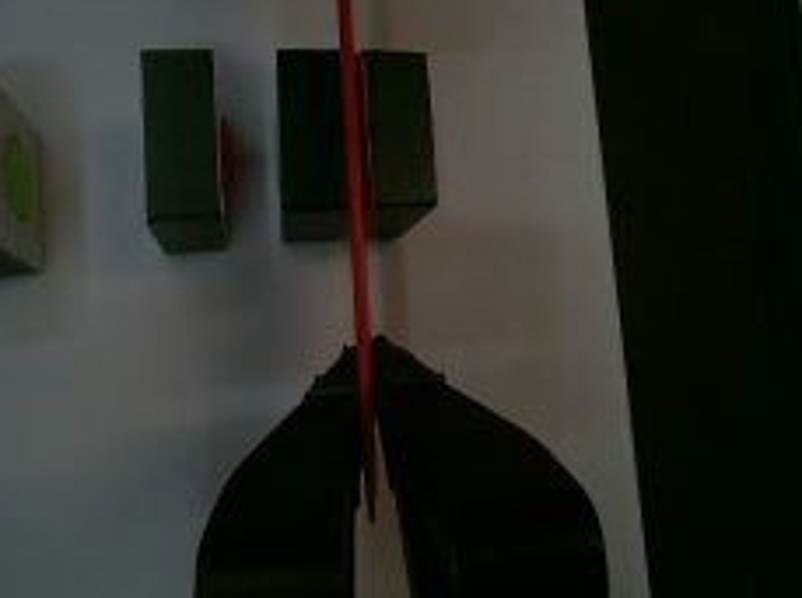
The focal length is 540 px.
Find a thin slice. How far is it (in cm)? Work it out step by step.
Position in the image: (187, 148)
Opposite edges: (144, 152), (221, 150)
Size in the image = √((221 − 144)² + (152 − 150)²) = 77 px
Actual size ≈ 1.8 cm
Distance = focal length × actual size / size in the image = 540 × 1.8 / 77 = 12.6 cm
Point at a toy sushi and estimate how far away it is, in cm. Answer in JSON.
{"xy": [313, 145], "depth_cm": 13.3}
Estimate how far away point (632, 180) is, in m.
0.18
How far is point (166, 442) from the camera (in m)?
0.15
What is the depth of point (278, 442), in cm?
9.5
